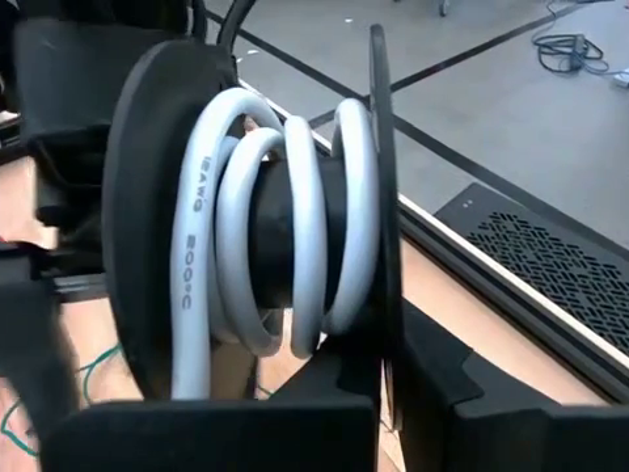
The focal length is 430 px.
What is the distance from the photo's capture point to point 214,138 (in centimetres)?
7.9

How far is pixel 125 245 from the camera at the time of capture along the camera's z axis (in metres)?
0.069

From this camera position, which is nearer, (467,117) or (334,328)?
(334,328)

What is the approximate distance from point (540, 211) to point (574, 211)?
11.5cm

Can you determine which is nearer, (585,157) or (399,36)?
(585,157)

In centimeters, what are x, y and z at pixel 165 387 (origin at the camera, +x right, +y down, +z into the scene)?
(-2.6, 2.7, 7.7)

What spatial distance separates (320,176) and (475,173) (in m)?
1.633

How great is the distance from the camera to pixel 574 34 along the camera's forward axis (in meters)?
2.241

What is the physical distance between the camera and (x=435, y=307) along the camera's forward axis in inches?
13.45

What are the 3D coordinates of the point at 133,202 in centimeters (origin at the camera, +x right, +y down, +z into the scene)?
(-2.9, -0.5, 7.0)

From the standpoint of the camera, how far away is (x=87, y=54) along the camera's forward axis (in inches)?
4.74

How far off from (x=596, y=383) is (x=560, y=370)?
2.4cm

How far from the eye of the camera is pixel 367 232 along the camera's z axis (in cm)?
7.1

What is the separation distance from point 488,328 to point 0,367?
0.301 m

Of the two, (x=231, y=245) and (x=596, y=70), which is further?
(x=596, y=70)

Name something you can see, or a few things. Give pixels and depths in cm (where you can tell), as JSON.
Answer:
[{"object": "white cord", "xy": [307, 236]}, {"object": "black spool", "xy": [147, 209], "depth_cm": 7.3}]

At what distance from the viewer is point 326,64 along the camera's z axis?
2.307 m

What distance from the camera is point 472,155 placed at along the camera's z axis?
1.653 metres
